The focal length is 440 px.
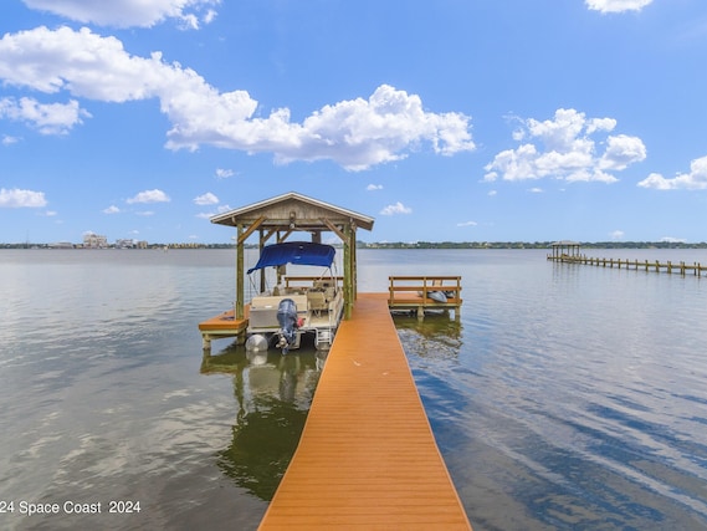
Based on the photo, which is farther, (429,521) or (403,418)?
(403,418)

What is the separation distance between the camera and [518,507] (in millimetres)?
6242

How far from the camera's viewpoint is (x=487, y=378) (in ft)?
40.2

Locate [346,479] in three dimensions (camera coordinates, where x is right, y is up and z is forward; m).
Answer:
(-0.09, -2.84, 5.77)

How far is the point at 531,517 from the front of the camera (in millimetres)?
6013

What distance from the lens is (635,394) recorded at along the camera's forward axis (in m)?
10.8

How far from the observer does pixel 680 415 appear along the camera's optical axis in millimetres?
9451

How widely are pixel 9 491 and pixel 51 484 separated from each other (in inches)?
21.7

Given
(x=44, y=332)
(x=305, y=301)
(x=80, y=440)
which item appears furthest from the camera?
(x=44, y=332)

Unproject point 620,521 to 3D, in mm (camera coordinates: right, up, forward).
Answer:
(3713, -3562, 5917)

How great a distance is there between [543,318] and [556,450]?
51.4ft

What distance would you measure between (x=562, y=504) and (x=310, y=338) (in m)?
11.7

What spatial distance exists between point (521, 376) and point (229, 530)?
9.29m

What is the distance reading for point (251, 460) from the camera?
7673mm

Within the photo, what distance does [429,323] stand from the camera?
834 inches

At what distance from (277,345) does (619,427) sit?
10.2 m

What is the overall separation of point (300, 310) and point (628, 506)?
10.8 metres

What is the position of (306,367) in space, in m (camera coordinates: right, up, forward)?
(-1.45, -3.18, 13.56)

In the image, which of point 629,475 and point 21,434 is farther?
point 21,434

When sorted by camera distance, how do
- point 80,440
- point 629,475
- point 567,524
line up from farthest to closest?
point 80,440 > point 629,475 > point 567,524

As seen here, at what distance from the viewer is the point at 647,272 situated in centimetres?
5469

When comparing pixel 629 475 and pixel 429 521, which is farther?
pixel 629 475

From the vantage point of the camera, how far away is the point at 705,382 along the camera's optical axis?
11.7 m
